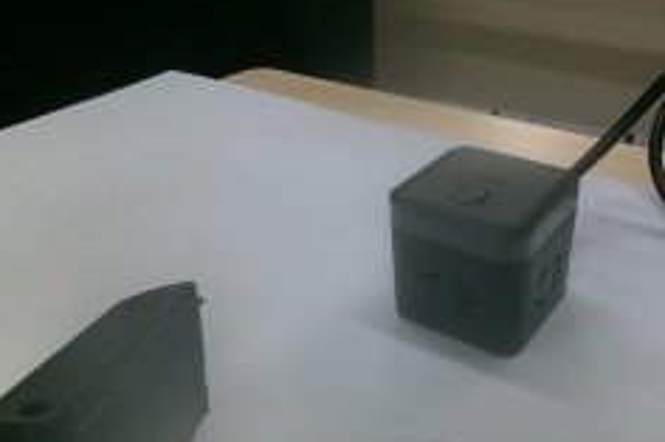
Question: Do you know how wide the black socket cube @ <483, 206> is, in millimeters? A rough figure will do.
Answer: about 74 mm

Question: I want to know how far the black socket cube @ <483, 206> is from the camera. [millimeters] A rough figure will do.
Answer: about 223 mm

